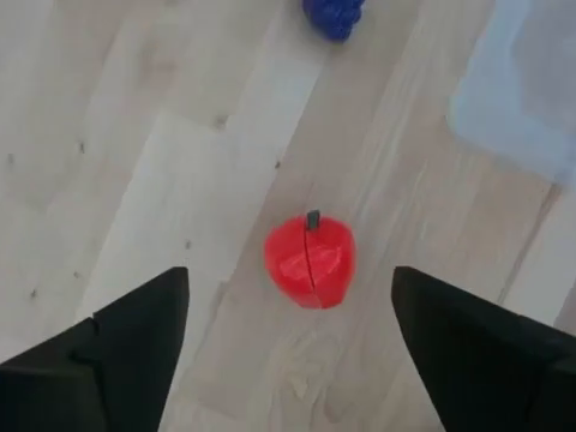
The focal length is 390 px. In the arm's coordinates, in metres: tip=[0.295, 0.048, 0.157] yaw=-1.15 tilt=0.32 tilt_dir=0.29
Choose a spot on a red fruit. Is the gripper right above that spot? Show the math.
Red fruit: at (310, 252)
Spot straight below the gripper: (266, 243)
Gap right in the image ≈ 0.025 m
Gap up in the image ≈ -0.005 m
Image right, in the arm's axes = (cos(yaw), sin(yaw)) = (cos(-1.15), sin(-1.15)) = (0.408, -0.913)
Image up, in the arm's axes = (-sin(yaw), cos(yaw)) = (0.913, 0.408)
Move = gap right * image right + gap up * image up = 0.025 * (0.408, -0.913) + (-0.005) * (0.913, 0.408) = (0.006, -0.025) m
Goal = tip + move = (0.295, 0.048) + (0.006, -0.025) = (0.301, 0.023) m
Length of the move = sqrt(0.006^2 + (-0.025)^2) = 0.026 m
Lined up (within 0.02 m)? 0.026 >= 0.02, so no
